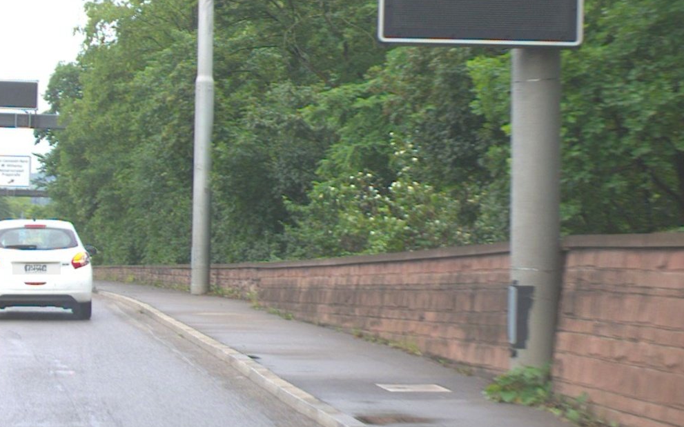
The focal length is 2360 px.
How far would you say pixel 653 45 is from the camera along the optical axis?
24219 millimetres

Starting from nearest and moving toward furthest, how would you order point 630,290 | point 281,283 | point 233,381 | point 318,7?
point 630,290 < point 233,381 < point 281,283 < point 318,7

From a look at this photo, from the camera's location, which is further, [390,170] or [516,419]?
[390,170]

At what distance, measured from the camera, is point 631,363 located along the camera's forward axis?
623 inches

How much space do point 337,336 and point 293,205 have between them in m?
20.4

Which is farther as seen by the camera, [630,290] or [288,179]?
[288,179]

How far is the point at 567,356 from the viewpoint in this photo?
17808 millimetres

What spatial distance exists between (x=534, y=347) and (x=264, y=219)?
3009 cm

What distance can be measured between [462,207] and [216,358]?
10.3 m

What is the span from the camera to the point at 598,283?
17041mm

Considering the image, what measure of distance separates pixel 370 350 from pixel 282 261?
16.5 metres

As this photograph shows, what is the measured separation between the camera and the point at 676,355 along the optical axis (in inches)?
574

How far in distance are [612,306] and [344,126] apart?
28.1m

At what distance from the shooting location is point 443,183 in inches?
1325

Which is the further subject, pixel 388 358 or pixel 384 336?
pixel 384 336

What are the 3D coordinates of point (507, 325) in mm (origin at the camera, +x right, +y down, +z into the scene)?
(1390, 933, 19941)

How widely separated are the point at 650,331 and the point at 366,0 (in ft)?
120

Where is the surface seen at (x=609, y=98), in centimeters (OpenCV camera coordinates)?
(264, -113, 2356)

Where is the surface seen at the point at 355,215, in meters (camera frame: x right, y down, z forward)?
(0.21, 0.03, 37.85)

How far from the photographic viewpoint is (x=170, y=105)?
56696 mm

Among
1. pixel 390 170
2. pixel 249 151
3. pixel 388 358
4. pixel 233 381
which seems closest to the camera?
pixel 233 381

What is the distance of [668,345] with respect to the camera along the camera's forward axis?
14935mm

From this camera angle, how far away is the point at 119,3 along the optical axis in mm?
70058
